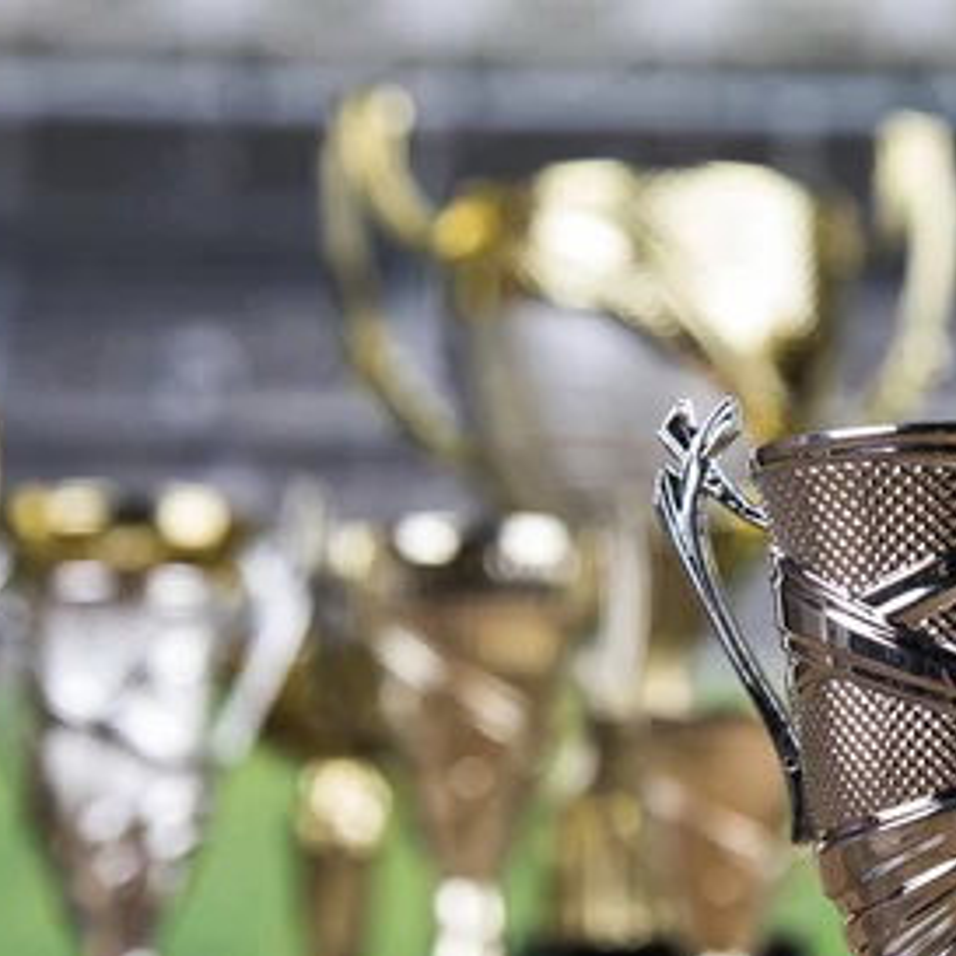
Question: does the trophy handle at pixel (702, 565) exceed 200 cm in distance from the camera
Answer: No

Question: does the surface at (859, 779) exceed 40 cm in distance from the camera
Answer: Yes

Question: does the surface at (800, 600) exceed 50 cm in distance from the camera
Answer: Yes

Question: does the surface at (887, 583) exceed 46 cm in distance from the camera
Answer: Yes

